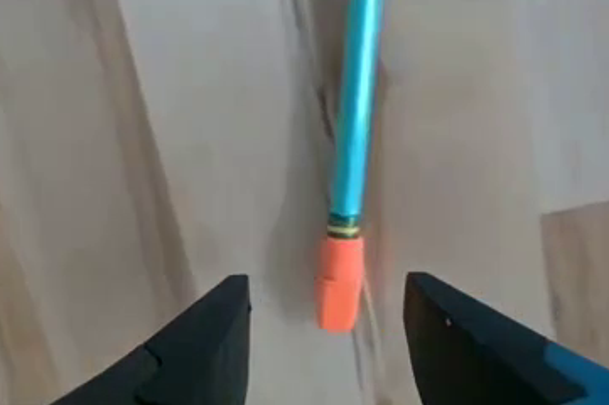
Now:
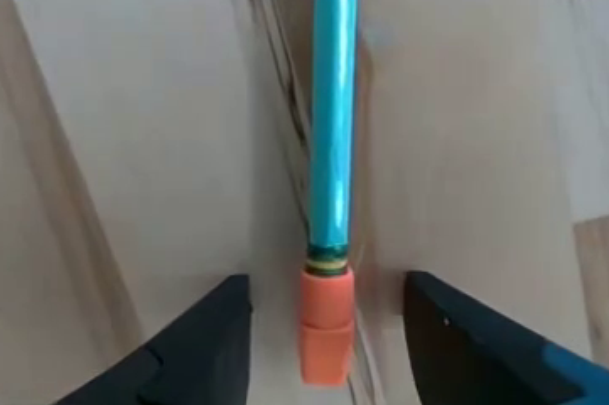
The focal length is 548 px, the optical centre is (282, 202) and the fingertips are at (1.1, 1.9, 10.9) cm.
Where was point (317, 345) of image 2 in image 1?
[332, 294]
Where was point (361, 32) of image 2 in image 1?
[379, 53]
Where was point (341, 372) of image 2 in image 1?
[349, 319]
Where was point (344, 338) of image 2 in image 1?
[354, 291]
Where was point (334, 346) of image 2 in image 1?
[345, 297]
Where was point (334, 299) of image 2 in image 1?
[348, 257]
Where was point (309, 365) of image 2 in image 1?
[324, 312]
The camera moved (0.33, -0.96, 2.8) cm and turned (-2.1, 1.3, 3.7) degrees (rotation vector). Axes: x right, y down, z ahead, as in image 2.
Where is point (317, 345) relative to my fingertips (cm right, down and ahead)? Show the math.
Same point in image 1: (332, 294)
Lens distortion: small
Without the rotation = (332, 294) rotated by (2.1, -1.3, -3.7) degrees = (324, 270)
Parallax in y = 270 - 345 = -75 px
Pixels from centre = 270 - 202 = 68 px
Depth = (focal length · move down - pixels from centre · move ahead) / parallax = (548 · (-0.96) - 68 · 2.8) / (-75) = (-526.08 - 190.4) / (-75) = -716.48 / (-75) = 9.6 cm
Right of the camera = (x - centre x) · depth / focal length = (317 - 282) · 9.6 / 548 = 0.6 cm
Down from the camera = (y - centre y) · depth / focal length = (345 - 202) · 9.6 / 548 = 2.5 cm
Offset = (right, down, depth) - fingertips = (0.6, 2.5, 9.6) - (1.1, 1.9, 10.9) = (-0.5, 0.6, -1.3) cm
Between the fingers? yes
